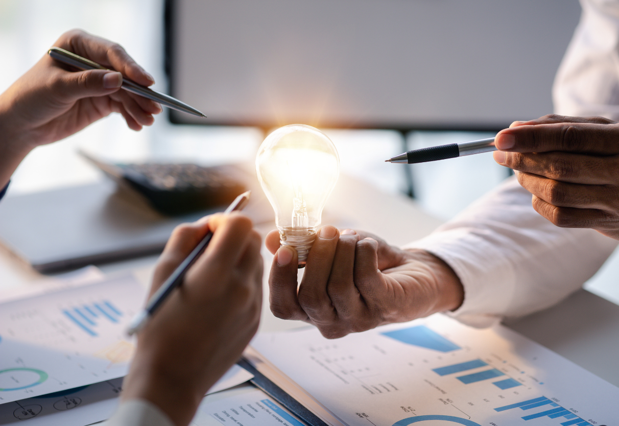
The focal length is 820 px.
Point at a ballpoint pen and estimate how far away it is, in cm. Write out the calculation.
Location: (126, 81)
Endpoints: (49, 49), (205, 116)
Apparent span = sqrt((205 - 49)^2 + (116 - 49)^2) = 170 px
Physical span: about 12.2 cm
Distance from the camera = focal length * physical span / apparent span = 820 * 12.2 / 170 = 58.8 cm
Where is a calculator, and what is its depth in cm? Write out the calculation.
Location: (175, 184)
Endpoints: (80, 154), (242, 192)
Apparent span = sqrt((242 - 80)^2 + (192 - 154)^2) = 166 px
Physical span: about 16.7 cm
Distance from the camera = focal length * physical span / apparent span = 820 * 16.7 / 166 = 82.5 cm
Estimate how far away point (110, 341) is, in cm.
58.6
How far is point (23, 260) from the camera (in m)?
0.709
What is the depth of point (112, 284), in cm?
66.8
